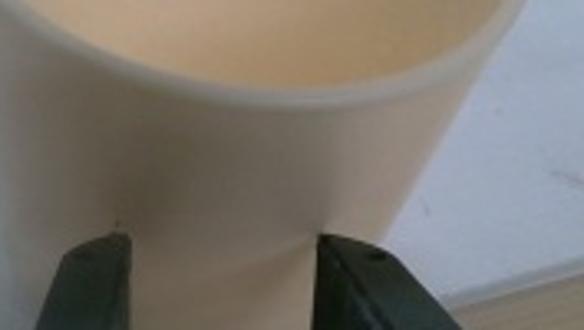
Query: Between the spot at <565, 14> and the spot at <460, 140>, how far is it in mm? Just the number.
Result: 75
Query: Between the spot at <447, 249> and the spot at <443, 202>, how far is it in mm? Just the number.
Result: 15
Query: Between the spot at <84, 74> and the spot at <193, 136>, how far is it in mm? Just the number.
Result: 14
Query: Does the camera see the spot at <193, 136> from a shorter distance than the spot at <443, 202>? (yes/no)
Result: Yes.
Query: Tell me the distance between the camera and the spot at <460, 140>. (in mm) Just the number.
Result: 217
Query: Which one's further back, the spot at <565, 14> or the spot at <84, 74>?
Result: spot at <565, 14>
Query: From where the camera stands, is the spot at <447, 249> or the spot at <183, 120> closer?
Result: spot at <183, 120>
